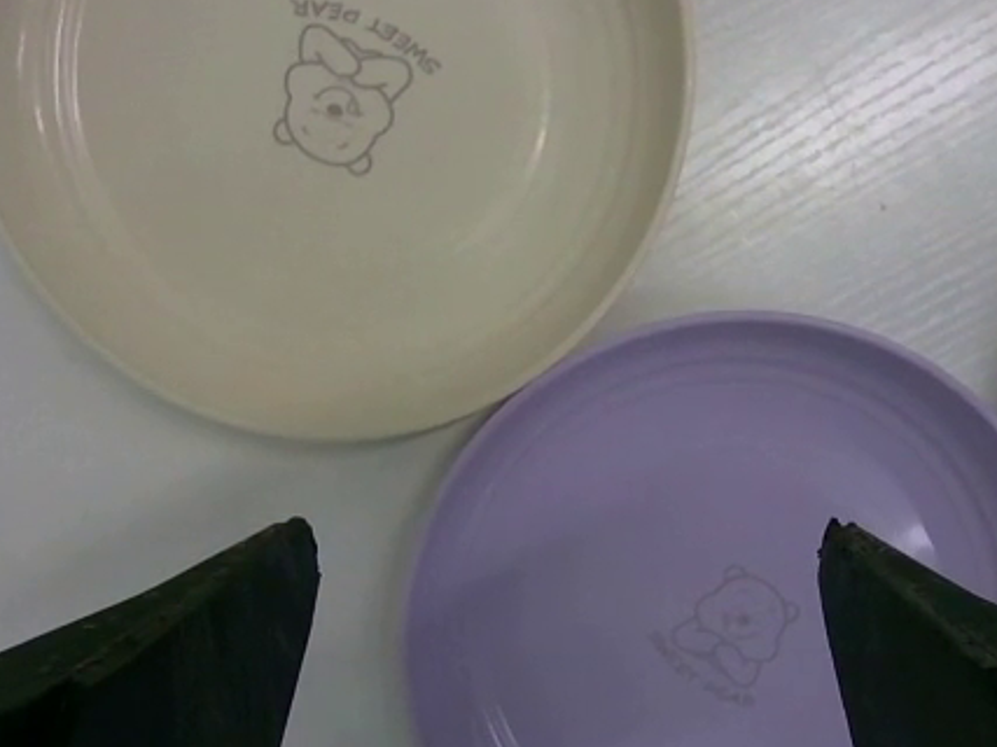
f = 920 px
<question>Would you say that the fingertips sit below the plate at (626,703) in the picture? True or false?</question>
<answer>false</answer>
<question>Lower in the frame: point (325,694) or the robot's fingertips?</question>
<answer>point (325,694)</answer>
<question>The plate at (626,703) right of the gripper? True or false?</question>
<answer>true</answer>
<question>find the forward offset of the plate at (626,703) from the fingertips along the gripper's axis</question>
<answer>around 39 mm</answer>
